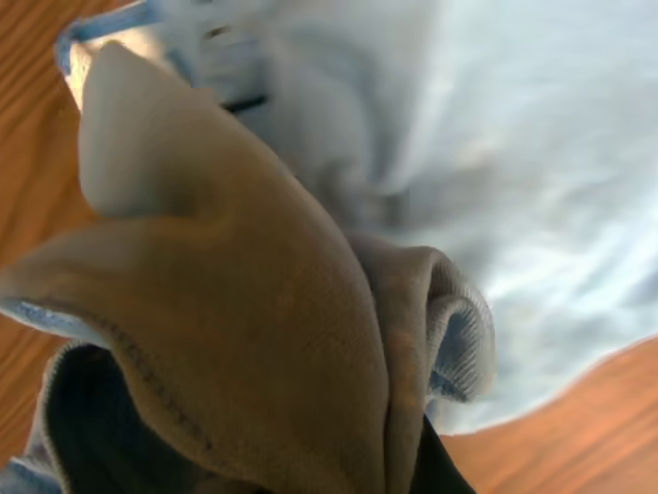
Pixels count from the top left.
Question: How far from the camera would you say the spot at (217, 67) is? In centimetres, please.
Answer: ~17.4 centimeters

Question: So how far away from us is the spot at (229, 39) in this picture? In centimetres, please.
Answer: ~16.9 centimeters

Question: Depth to the spot at (385, 459), please. In centimetres, please.
Answer: ~6.5 centimeters

Question: I need to know which is nearer the camera, the spot at (270, 349) or the spot at (239, 107).
Answer: the spot at (270, 349)

